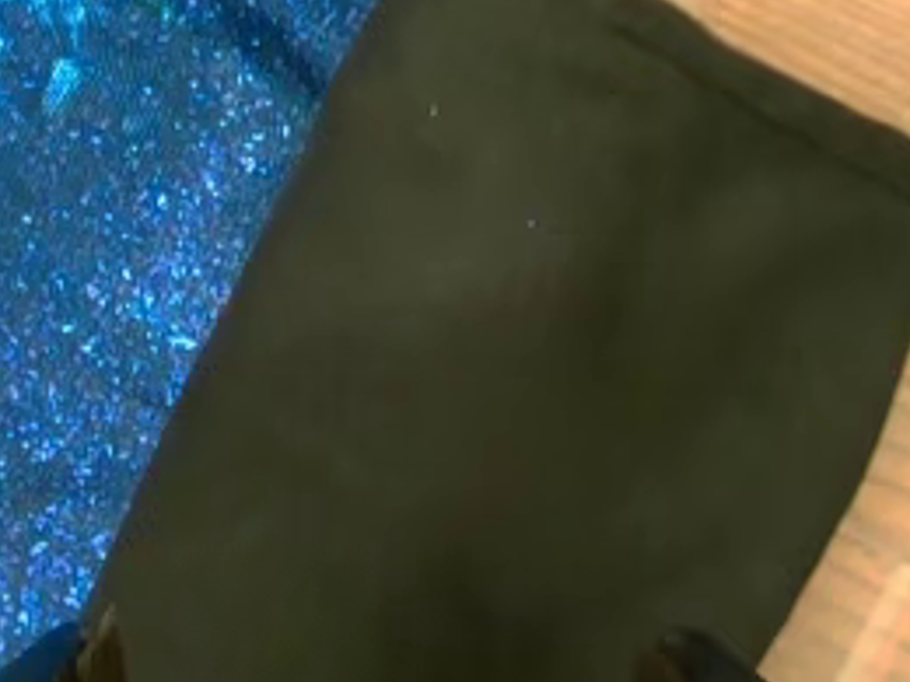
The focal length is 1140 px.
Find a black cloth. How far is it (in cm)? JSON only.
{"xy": [530, 421], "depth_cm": 21.5}
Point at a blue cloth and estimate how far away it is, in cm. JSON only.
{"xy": [85, 166], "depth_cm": 25.7}
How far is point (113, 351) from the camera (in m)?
0.250
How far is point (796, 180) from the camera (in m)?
0.230
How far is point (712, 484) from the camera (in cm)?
22.8
